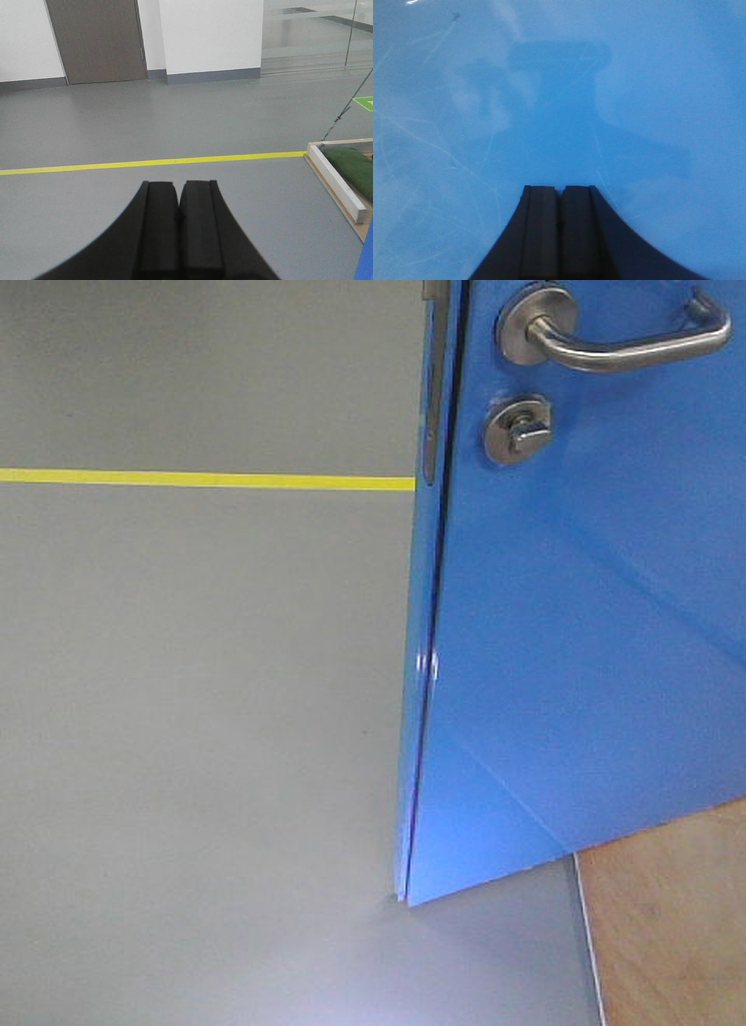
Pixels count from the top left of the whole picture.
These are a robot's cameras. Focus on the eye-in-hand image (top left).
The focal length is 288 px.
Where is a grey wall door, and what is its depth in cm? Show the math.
Location: (96, 41)
Edge pixels: (57, 42), (142, 36)
Apparent size = sqrt((142 - 57)^2 + (42 - 36)^2) = 85 px
Physical size: about 89.6 cm
Depth = focal length * physical size / apparent size = 288 * 89.6 / 85 = 303.6 cm
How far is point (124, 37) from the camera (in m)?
3.000
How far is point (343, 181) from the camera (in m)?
1.284
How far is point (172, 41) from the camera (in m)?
2.773
